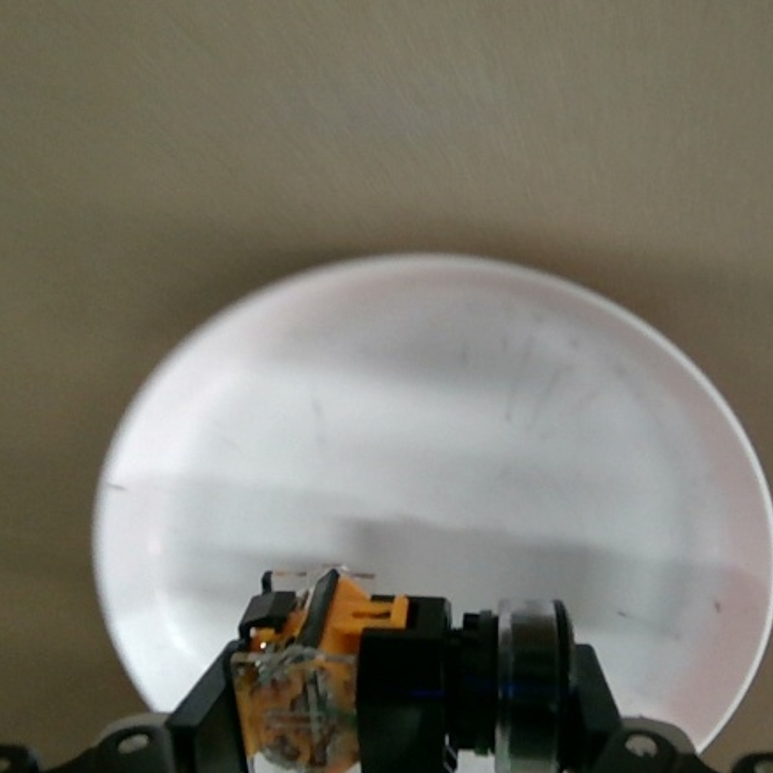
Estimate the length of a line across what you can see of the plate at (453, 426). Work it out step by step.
Real span ≈ 17.3 cm
Edges: (103, 468), (771, 515)
Apparent span = √((771 - 103)² + (515 - 468)²) = 670 px
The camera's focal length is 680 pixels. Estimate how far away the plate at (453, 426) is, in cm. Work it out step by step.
Depth = focal length × real span / apparent span = 680 × 17.3 / 670 = 17.6 cm
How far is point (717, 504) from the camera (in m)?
0.187
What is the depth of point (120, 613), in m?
0.192
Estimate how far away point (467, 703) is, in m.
0.128
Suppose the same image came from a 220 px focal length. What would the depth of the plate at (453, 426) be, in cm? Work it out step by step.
Depth = focal length × real span / apparent span = 220 × 17.3 / 670 = 5.7 cm
